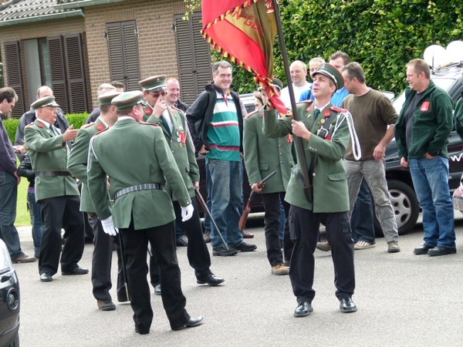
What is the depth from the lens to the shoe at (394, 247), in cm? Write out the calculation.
Edges: (387, 248), (400, 248)
True span across the line of sight ≈ 12.1 cm
Apparent span = 400 − 387 = 13 px
Focal length ≈ 1730 px
Distance = focal length × true span / apparent span = 1730 × 12.1 / 13 = 1610.2 cm
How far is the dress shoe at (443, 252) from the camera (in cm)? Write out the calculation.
Edges: (427, 252), (456, 249)
True span across the line of sight ≈ 26.6 cm
Apparent span = √((456 − 427)² + (252 − 249)²) = 29 px
Distance = focal length × true span / apparent span = 1730 × 26.6 / 29 = 1586.8 cm
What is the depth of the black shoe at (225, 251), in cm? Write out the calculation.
Edges: (212, 250), (237, 252)
True span across the line of sight ≈ 24.6 cm
Apparent span = √((237 − 212)² + (252 − 250)²) = 25 px
Distance = focal length × true span / apparent span = 1730 × 24.6 / 25 = 1702.3 cm
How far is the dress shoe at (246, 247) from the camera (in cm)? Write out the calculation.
Edges: (234, 247), (256, 247)
True span across the line of sight ≈ 22.5 cm
Apparent span = 256 − 234 = 22 px
Distance = focal length × true span / apparent span = 1730 × 22.5 / 22 = 1769.3 cm
